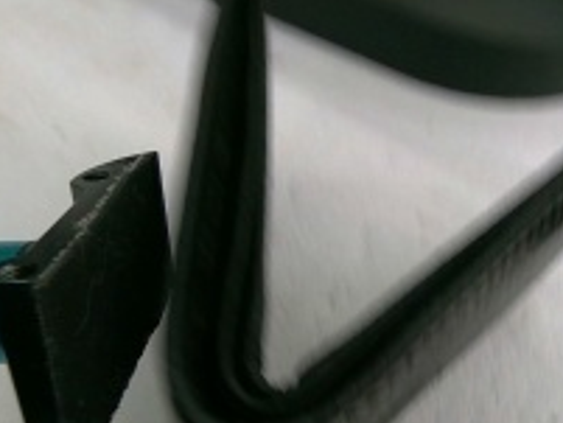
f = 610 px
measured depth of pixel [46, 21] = 10.0 inches
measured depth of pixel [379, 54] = 9.3 inches
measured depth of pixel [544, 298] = 6.9 inches
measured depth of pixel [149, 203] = 4.1 inches
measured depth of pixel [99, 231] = 3.4 inches
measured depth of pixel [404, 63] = 9.1 inches
